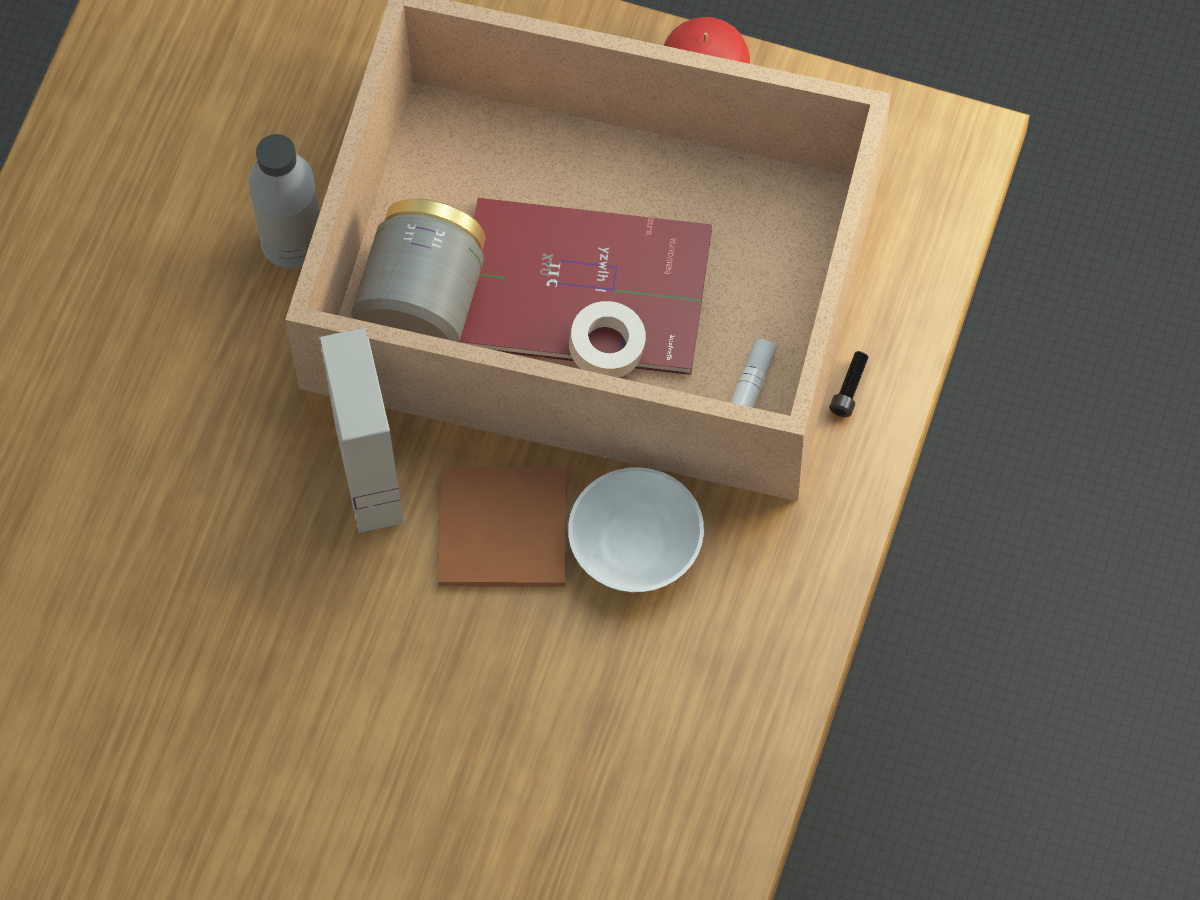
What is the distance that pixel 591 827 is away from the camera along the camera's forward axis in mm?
2768

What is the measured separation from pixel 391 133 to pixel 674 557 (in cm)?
42.8

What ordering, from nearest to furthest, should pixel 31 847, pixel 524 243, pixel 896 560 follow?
pixel 31 847, pixel 524 243, pixel 896 560

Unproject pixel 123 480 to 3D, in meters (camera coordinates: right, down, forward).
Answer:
(-0.369, 0.024, 2.892)

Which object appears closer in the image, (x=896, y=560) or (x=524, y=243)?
(x=524, y=243)

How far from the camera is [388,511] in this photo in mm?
2847

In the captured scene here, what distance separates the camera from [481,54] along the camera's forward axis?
296.7cm

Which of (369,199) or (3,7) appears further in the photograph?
(3,7)

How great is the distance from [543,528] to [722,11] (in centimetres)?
113.4

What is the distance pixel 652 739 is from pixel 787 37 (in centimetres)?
123.8

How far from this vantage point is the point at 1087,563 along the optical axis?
11.792 feet

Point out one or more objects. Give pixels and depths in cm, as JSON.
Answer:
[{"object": "box", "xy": [362, 429], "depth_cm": 272.1}]

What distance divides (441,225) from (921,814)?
2.956ft

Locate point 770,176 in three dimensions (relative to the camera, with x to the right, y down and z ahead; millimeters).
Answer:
(136, -219, 2993)

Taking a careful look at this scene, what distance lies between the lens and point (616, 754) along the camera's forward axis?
9.161 feet

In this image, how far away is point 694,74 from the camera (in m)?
2.911

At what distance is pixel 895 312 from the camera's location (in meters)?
2.944

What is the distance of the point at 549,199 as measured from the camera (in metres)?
2.987
